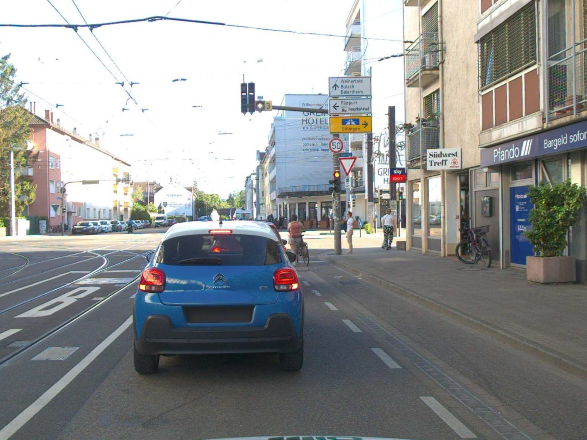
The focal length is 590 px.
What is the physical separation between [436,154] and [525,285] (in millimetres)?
7268

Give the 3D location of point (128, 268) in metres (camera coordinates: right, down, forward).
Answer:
(-5.01, 1.40, 17.88)

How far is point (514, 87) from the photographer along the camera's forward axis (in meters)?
13.1

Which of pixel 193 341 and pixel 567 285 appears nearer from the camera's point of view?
pixel 193 341

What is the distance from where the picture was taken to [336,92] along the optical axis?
76.3 feet

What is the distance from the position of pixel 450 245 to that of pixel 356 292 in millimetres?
7603

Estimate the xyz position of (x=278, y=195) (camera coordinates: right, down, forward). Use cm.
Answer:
(-187, -290, 7394)

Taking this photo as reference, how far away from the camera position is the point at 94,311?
32.2ft

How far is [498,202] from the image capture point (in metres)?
15.5

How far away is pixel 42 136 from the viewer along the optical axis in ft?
223

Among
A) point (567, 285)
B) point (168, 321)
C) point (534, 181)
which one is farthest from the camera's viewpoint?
point (534, 181)

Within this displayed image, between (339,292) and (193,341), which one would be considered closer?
(193,341)

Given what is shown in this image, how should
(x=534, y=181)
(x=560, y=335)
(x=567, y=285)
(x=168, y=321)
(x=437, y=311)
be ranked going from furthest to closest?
1. (x=534, y=181)
2. (x=567, y=285)
3. (x=437, y=311)
4. (x=560, y=335)
5. (x=168, y=321)

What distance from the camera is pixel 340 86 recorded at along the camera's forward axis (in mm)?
23250

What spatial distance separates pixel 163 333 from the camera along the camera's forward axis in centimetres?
546

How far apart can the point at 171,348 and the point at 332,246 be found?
2482 centimetres

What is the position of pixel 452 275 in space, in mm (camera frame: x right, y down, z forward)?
(3648, 1213, 13691)

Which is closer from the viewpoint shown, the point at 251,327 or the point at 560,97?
the point at 251,327

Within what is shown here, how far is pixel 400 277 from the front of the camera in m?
13.8

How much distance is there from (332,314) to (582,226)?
18.3 feet

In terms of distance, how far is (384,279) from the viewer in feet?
44.8

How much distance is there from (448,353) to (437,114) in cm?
1421

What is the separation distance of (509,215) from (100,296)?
32.3ft
